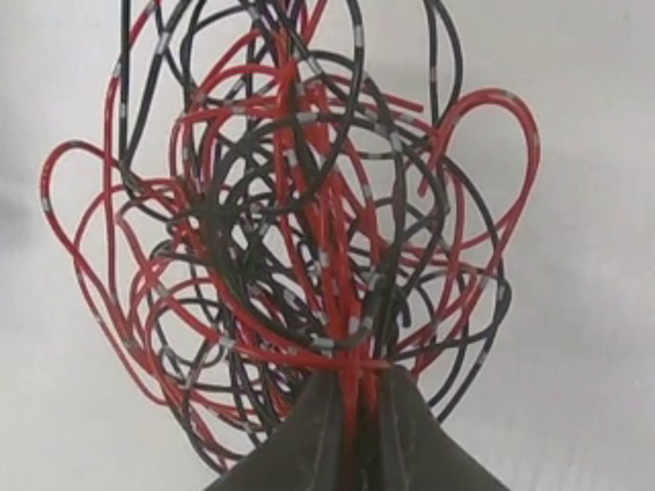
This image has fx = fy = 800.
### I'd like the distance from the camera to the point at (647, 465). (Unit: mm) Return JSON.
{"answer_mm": 252}

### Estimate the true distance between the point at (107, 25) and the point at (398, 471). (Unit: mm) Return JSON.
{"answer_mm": 295}

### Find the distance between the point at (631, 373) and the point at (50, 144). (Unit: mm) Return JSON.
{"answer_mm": 252}

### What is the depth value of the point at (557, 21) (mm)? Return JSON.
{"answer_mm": 274}

